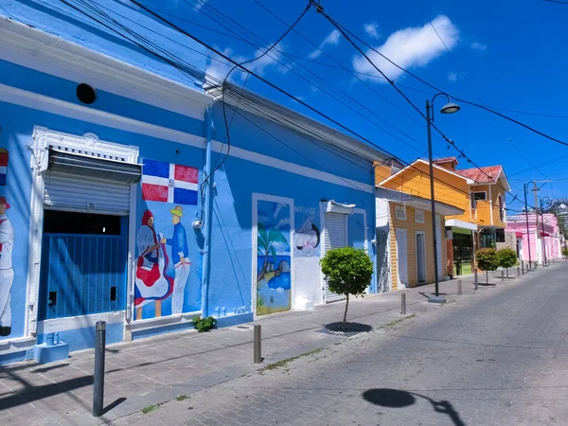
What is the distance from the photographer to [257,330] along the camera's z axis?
720cm

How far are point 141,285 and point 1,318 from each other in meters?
2.58

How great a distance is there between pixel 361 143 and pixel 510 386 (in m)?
11.7

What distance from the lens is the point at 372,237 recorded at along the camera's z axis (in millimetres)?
17438

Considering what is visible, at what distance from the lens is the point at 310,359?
7.55 meters

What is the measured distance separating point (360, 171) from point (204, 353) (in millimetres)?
11007

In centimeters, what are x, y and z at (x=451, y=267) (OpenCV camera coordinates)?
(1020, 332, 2605)

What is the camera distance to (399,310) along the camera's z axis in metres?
13.2

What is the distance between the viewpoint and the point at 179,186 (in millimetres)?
9891

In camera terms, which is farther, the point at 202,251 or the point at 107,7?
the point at 202,251

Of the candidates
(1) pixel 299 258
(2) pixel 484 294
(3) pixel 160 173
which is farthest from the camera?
(2) pixel 484 294

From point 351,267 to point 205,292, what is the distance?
11.6 feet

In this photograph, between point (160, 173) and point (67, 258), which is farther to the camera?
point (160, 173)

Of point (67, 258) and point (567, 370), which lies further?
point (67, 258)

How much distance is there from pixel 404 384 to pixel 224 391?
2463 millimetres

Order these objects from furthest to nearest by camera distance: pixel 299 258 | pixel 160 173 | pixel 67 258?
pixel 299 258 → pixel 160 173 → pixel 67 258

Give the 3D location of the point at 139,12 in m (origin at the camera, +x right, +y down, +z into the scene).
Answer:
(-3.15, -4.37, 9.32)

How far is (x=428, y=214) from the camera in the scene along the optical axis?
22.5m

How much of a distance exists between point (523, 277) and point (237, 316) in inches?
903

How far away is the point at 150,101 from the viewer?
9.43 metres

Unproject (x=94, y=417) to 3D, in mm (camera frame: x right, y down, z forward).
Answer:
(-2158, 2331, 4852)

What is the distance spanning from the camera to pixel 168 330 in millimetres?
9422

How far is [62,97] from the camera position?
26.2 feet
